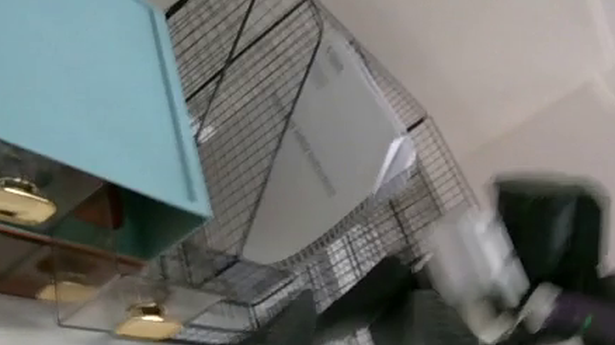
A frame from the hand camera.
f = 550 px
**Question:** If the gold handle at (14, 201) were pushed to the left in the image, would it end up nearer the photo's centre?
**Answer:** no

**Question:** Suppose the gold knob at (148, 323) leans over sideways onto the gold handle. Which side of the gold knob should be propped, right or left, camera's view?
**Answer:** left

